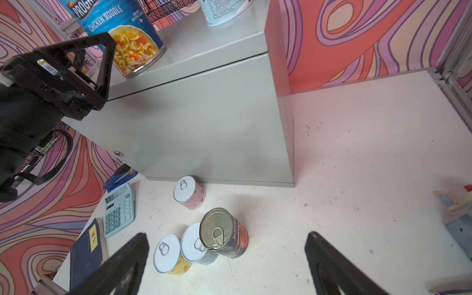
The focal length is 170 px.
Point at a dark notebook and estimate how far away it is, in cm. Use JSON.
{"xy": [89, 254], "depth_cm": 54.0}
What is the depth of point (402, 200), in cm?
32.2
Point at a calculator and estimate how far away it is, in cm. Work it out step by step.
Position in the image: (118, 200)
Edge pixels: (118, 186), (119, 230)
Apparent size = sqrt((119 - 118)^2 + (230 - 186)^2) = 44 px
Real size ≈ 14.9 cm
Distance = focal length * real size / apparent size = 170 * 14.9 / 44 = 57.6 cm
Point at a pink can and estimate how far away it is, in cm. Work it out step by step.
Position in the image: (189, 193)
Edge pixels: (177, 182), (200, 205)
Apparent size = sqrt((200 - 177)^2 + (205 - 182)^2) = 33 px
Real size ≈ 9.3 cm
Distance = focal length * real size / apparent size = 170 * 9.3 / 33 = 47.9 cm
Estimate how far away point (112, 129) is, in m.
0.398
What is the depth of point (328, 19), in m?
0.452
